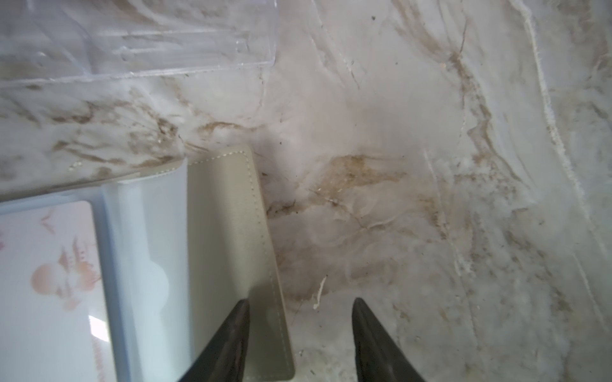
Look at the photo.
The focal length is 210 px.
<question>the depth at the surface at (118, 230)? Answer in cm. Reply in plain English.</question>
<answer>Measured from the camera, the surface at (118, 230) is 10.5 centimeters away.</answer>
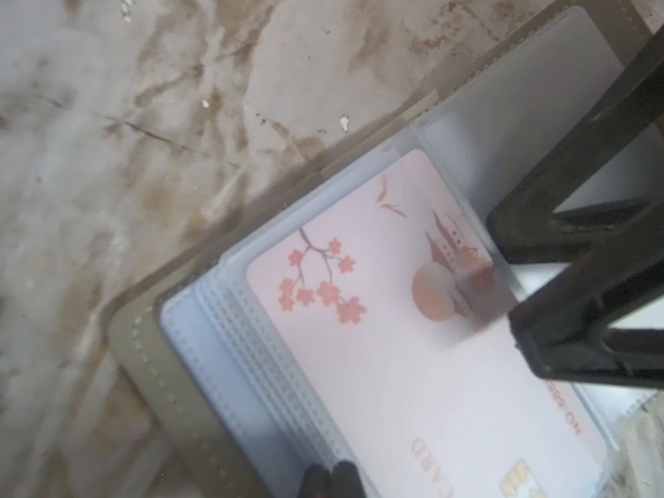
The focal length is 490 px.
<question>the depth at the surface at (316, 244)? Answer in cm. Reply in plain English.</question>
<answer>Measured from the camera, the surface at (316, 244) is 10.9 centimeters away.</answer>
